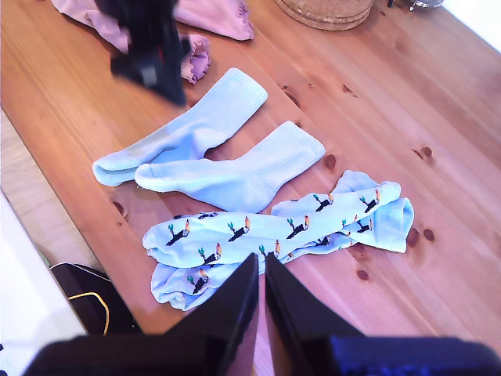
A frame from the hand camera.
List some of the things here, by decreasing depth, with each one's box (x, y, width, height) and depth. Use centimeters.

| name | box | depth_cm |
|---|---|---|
| plain light blue sock | [92, 68, 176, 118] | 46.5 |
| plain light blue sock | [135, 121, 190, 92] | 39.7 |

